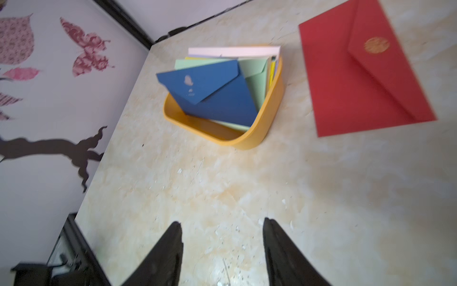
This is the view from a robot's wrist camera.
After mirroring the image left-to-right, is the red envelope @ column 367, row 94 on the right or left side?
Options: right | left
left

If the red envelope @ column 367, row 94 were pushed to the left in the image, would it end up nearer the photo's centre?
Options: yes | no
yes

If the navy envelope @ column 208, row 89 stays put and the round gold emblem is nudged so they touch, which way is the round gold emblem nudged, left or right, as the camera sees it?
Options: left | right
left

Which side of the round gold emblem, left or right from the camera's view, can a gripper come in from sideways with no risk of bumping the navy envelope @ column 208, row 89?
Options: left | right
right

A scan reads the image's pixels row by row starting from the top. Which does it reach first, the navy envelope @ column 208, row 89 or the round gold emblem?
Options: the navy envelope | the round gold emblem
the round gold emblem

